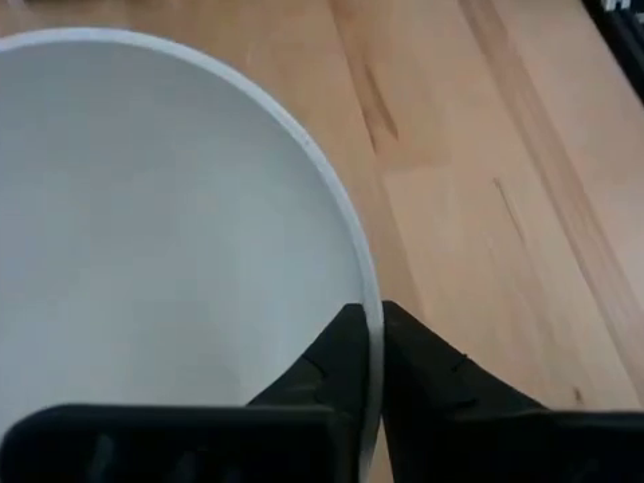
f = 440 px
Of the point at (x=557, y=118) and the top white bowl @ (x=113, y=255), the one nearer the lens is the top white bowl @ (x=113, y=255).
The distance from the camera to the point at (x=370, y=20) is 12.1 in.
The distance between the lens and the point at (x=515, y=46) is 11.8 in.
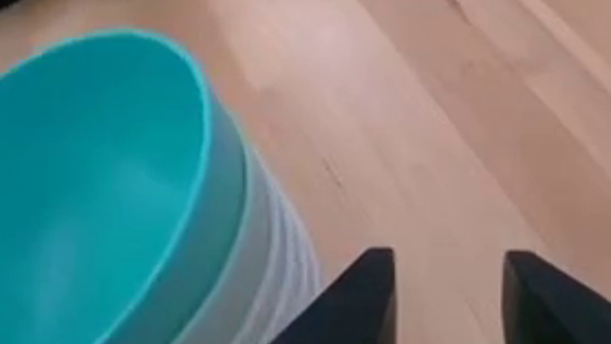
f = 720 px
Of the light teal bowl @ (x=20, y=219) and the point at (x=281, y=58), the one nearer the lens is the light teal bowl @ (x=20, y=219).
The distance from the camera to the point at (x=270, y=109) is 17.5 in.
The distance between the lens and the point at (x=239, y=168) is 8.7 in.
